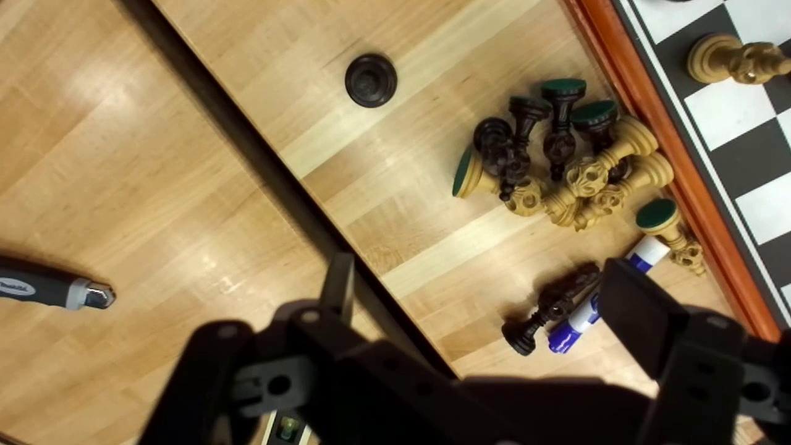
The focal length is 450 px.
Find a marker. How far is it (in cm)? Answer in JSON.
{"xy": [581, 318], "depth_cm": 35.4}
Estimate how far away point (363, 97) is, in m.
0.316
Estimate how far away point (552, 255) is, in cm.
35.3
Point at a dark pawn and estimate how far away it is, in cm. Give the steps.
Pixel: (371, 81)
Edge pixels: (370, 52), (370, 107)
Apparent span = 107 − 52 = 55 px
Actual span ≈ 3.6 cm
Depth = focal length × actual span / apparent span = 450 × 3.6 / 55 = 29.5 cm
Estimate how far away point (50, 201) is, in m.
0.396
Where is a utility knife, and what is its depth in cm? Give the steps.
Pixel: (56, 287)
Edge pixels: (52, 306), (59, 269)
Apparent span = √((59 − 52)² + (306 − 269)²) = 38 px
Actual span ≈ 3.3 cm
Depth = focal length × actual span / apparent span = 450 × 3.3 / 38 = 39.1 cm
